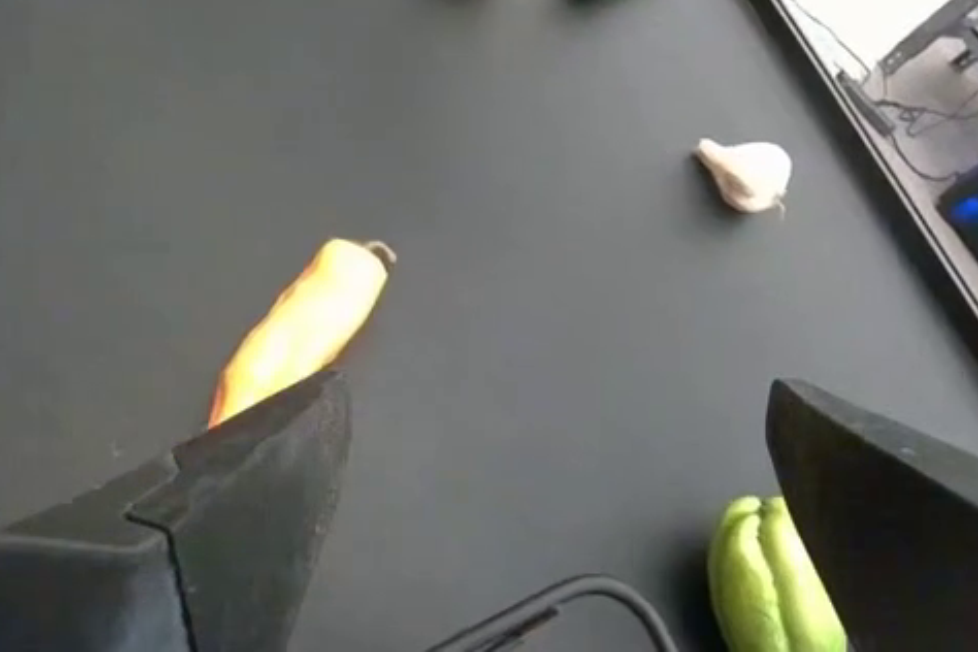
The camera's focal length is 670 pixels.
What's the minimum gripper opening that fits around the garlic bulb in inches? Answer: 1.9
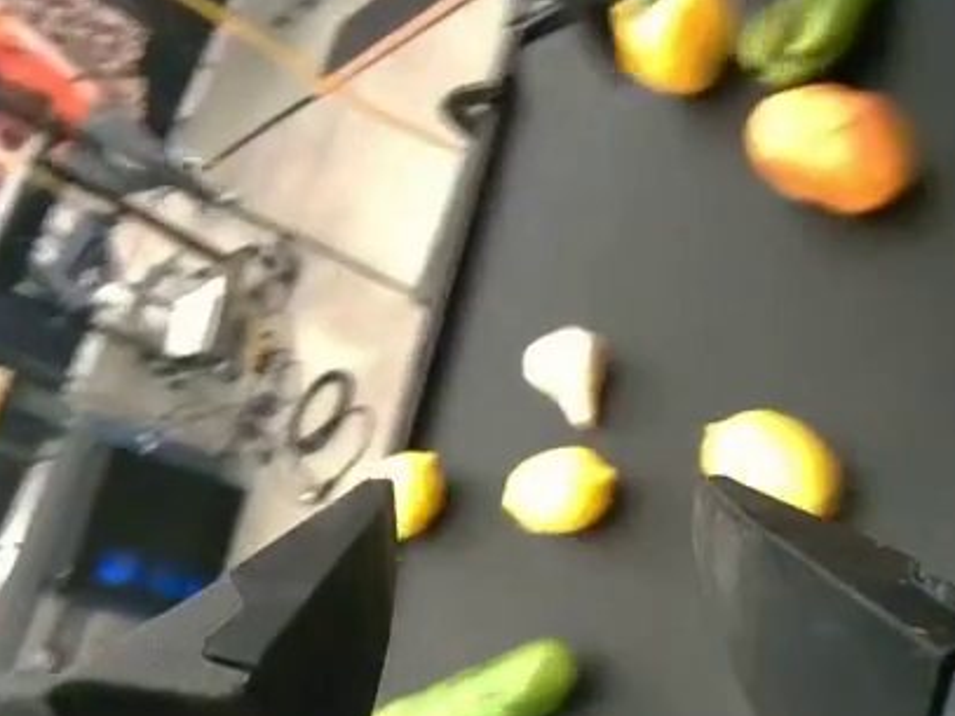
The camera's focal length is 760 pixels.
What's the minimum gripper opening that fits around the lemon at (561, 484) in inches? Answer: 2.8
